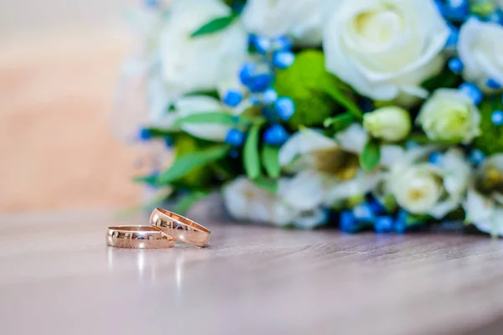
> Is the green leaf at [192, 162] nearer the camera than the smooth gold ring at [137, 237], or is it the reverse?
The smooth gold ring.
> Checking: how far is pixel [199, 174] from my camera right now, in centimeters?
40.9 centimeters.
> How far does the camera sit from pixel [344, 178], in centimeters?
36.3 centimeters.
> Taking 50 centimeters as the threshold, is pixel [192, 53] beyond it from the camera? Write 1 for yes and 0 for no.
0
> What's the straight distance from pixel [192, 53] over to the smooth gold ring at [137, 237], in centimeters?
13.0 centimeters.
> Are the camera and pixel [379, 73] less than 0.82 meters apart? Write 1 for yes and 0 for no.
1
